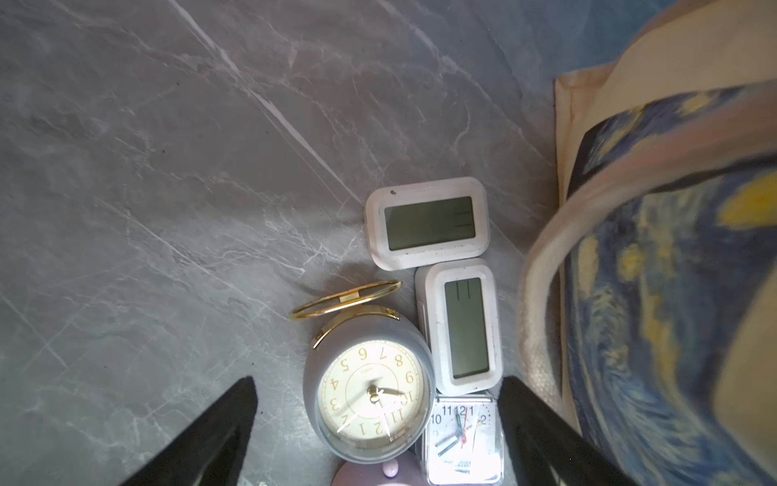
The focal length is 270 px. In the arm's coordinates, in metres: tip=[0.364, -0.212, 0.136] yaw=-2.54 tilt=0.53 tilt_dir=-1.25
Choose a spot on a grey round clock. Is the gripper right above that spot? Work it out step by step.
Grey round clock: pixel (370, 390)
Spot straight below the gripper: (362, 333)
Gap right in the image ≈ 0.005 m
Gap up in the image ≈ -0.036 m
Image right, in the arm's axes = (cos(yaw), sin(yaw)) = (cos(-2.54), sin(-2.54)) = (-0.824, -0.566)
Image up, in the arm's axes = (-sin(yaw), cos(yaw)) = (0.566, -0.824)
Move = gap right × image right + gap up × image up = 0.005 × (-0.824, -0.566) + (-0.036) × (0.566, -0.824) = (-0.024, 0.027) m
Target = tip + move = (0.364, -0.212) + (-0.024, 0.027) = (0.340, -0.185) m
Distance to move = √((-0.024)² + 0.027²) = 0.036 m
Lined up (within 0.02 m)? 0.036 ≥ 0.02, so no
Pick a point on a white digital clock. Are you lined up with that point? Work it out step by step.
White digital clock: pixel (464, 329)
Spot straight below the gripper: (362, 333)
Gap right in the image ≈ 0.075 m
Gap up in the image ≈ -0.006 m
Image right, in the arm's axes = (cos(yaw), sin(yaw)) = (cos(-2.54), sin(-2.54)) = (-0.824, -0.566)
Image up, in the arm's axes = (-sin(yaw), cos(yaw)) = (0.566, -0.824)
Move = gap right × image right + gap up × image up = 0.075 × (-0.824, -0.566) + (-0.006) × (0.566, -0.824) = (-0.065, -0.038) m
Target = tip + move = (0.364, -0.212) + (-0.065, -0.038) = (0.299, -0.250) m
Distance to move = √((-0.065)² + (-0.038)²) = 0.075 m
Lined up (within 0.02 m)? 0.075 ≥ 0.02, so no
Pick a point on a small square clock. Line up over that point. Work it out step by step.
Small square clock: pixel (462, 438)
Spot straight below the gripper: (362, 333)
Gap right in the image ≈ 0.077 m
Gap up in the image ≈ -0.083 m
Image right, in the arm's axes = (cos(yaw), sin(yaw)) = (cos(-2.54), sin(-2.54)) = (-0.824, -0.566)
Image up, in the arm's axes = (-sin(yaw), cos(yaw)) = (0.566, -0.824)
Move = gap right × image right + gap up × image up = 0.077 × (-0.824, -0.566) + (-0.083) × (0.566, -0.824) = (-0.110, 0.025) m
Target = tip + move = (0.364, -0.212) + (-0.110, 0.025) = (0.254, -0.187) m
Distance to move = √((-0.110)² + 0.025²) = 0.113 m
Lined up before moving (within 0.02 m)? 0.113 ≥ 0.02, so no
